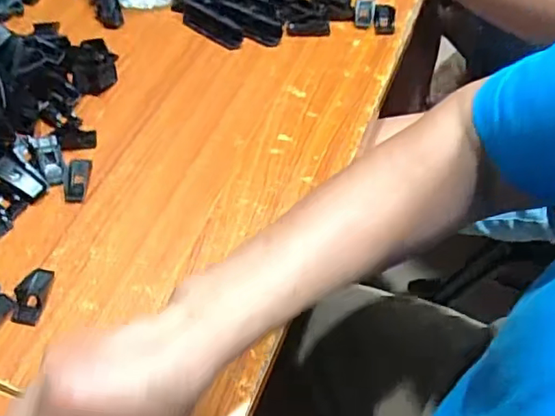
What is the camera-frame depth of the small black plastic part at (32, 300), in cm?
38.3
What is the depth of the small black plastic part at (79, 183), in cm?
43.8
